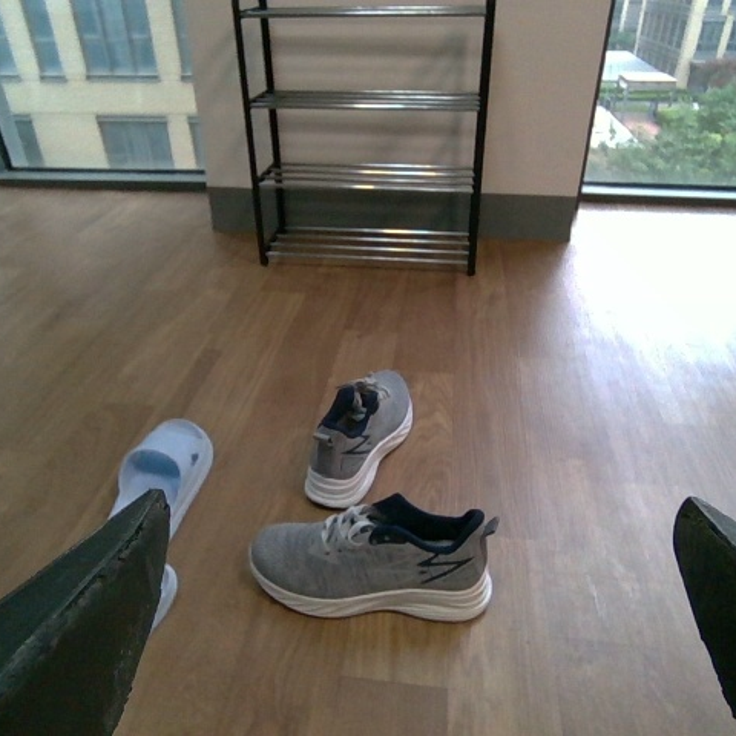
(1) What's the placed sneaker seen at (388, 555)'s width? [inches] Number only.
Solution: 4.3
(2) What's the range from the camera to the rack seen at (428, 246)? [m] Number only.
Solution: 1.538
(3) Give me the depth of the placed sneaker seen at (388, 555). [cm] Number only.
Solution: 62.2
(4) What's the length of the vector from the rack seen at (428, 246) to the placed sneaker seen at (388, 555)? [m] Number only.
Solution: 1.055
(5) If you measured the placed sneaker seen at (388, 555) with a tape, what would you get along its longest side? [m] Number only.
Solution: 0.256
